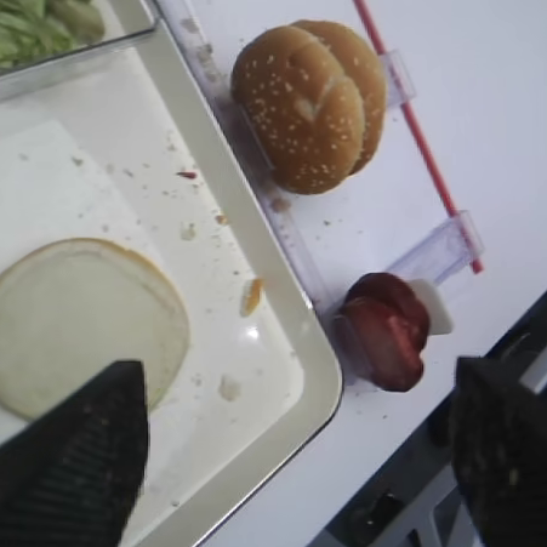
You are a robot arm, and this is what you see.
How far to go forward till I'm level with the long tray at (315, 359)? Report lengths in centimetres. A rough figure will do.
Approximately 20 centimetres.

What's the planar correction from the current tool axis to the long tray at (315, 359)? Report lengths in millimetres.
Shift 12 millimetres to the right and 109 millimetres down.

